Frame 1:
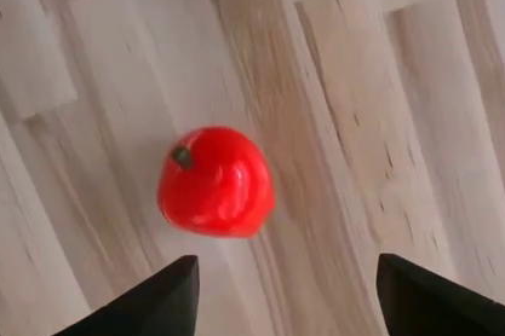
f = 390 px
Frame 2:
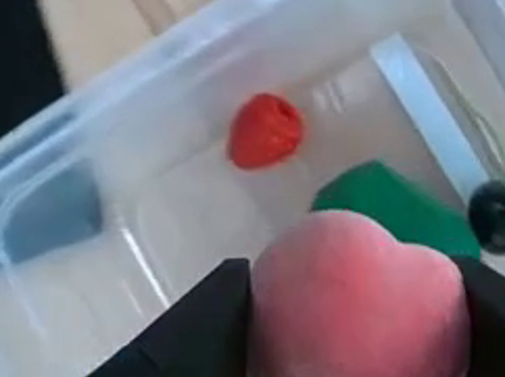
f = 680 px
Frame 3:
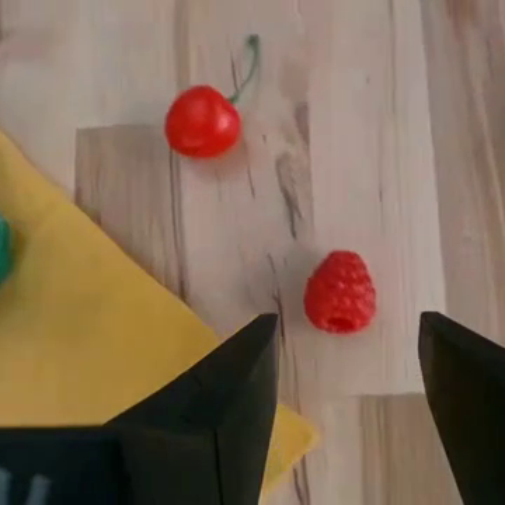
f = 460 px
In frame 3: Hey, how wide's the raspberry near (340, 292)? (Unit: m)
0.022
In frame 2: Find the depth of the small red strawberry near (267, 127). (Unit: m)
0.222
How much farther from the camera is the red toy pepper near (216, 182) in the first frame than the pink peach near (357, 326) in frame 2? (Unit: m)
0.096
